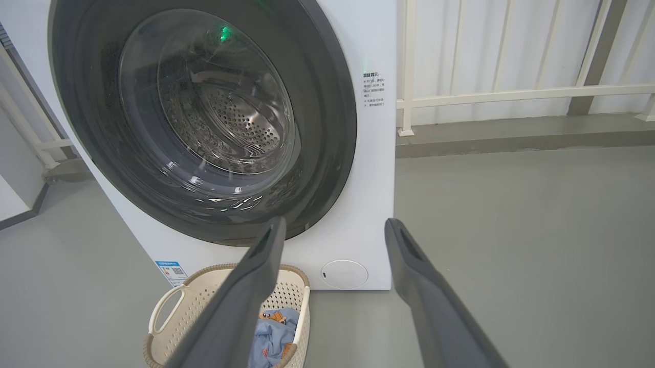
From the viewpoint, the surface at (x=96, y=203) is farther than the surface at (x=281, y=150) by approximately 718 mm.
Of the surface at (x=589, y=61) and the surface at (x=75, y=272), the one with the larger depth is the surface at (x=589, y=61).
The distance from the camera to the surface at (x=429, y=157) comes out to 1141 mm.
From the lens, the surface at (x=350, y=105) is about 331 mm away.
